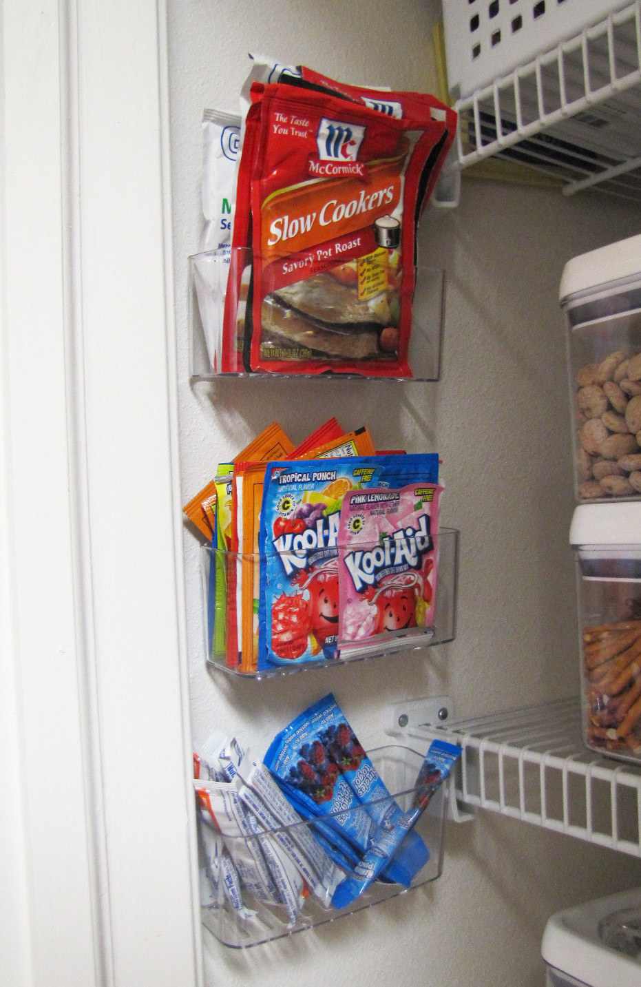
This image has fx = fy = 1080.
What is the maximum extent of the pink lemonade kool-aid packet at column 387, row 563?
A) 51 mm
B) 94 mm
C) 28 mm
Answer: B) 94 mm
How long does the orange drink mix packet at column 244, row 546 measure from end to end?
A) 91 mm
B) 60 mm
C) 138 mm
Answer: C) 138 mm
How long is it, the blue drink mix packet at column 314, row 548?
A) 130 mm
B) 281 mm
Answer: A) 130 mm
